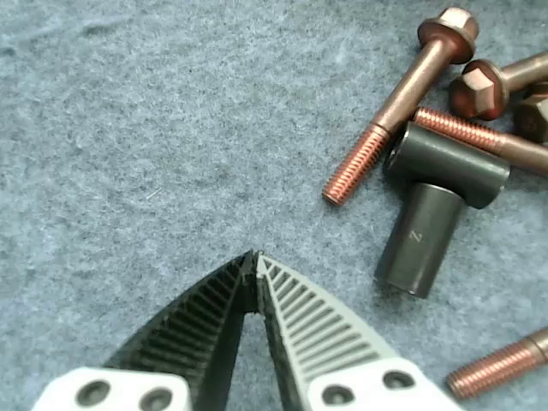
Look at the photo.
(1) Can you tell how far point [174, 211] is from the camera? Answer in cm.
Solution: 14.0 cm
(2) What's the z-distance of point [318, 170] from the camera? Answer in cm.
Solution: 13.8 cm
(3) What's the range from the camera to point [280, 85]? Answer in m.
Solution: 0.141 m
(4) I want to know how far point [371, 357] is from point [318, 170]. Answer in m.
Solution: 0.072 m
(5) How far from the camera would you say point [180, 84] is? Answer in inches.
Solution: 5.6 in
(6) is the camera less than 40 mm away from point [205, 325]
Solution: no
